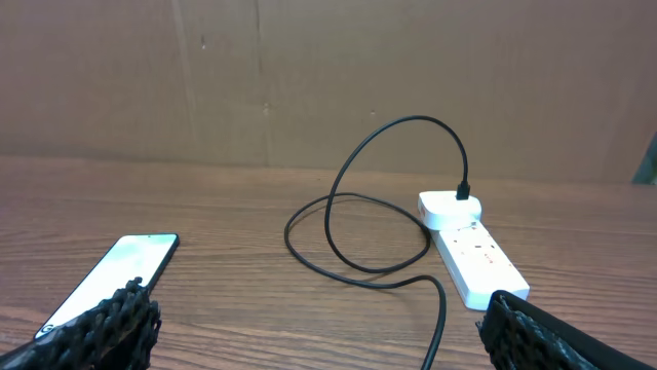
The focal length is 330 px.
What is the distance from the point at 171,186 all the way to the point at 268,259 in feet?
0.90

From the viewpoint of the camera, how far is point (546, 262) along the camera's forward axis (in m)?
0.39

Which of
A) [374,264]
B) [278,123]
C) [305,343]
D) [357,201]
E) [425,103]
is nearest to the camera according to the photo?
[305,343]

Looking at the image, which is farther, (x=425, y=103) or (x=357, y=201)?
(x=425, y=103)

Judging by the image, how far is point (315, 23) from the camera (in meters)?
0.53

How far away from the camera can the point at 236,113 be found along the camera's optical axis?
609 mm

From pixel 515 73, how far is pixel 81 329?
1.997 ft

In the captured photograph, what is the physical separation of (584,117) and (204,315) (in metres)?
0.63

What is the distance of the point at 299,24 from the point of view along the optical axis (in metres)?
0.53

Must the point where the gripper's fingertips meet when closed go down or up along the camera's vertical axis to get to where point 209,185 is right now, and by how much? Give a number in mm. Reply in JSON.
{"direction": "up", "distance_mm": 32}

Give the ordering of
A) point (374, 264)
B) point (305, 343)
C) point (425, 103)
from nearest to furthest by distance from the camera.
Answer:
point (305, 343), point (374, 264), point (425, 103)

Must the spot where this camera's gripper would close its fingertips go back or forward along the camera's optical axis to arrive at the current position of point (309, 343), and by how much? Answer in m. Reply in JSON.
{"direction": "forward", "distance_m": 0.196}

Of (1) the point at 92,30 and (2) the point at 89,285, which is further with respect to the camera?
(1) the point at 92,30

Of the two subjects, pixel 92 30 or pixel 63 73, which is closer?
pixel 92 30

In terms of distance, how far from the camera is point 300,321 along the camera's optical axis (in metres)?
0.31

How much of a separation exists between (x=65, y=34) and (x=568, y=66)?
2.766 feet

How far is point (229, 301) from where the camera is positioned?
334 mm

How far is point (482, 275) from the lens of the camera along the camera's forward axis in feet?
1.08

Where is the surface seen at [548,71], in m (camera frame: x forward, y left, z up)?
(0.515, -0.348, 0.175)

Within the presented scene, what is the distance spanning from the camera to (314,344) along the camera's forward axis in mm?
290

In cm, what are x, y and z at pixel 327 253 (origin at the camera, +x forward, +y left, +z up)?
(40.3, -0.3, -8.4)

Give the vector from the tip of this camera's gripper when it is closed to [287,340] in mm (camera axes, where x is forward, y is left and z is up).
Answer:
(198, 33, -104)

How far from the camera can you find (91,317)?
0.07m

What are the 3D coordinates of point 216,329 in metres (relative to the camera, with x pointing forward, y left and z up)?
(0.304, 0.100, -0.134)

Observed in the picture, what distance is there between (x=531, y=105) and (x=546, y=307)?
0.35 m

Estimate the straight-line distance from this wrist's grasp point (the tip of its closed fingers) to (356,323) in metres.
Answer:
0.24

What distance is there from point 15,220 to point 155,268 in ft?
0.90
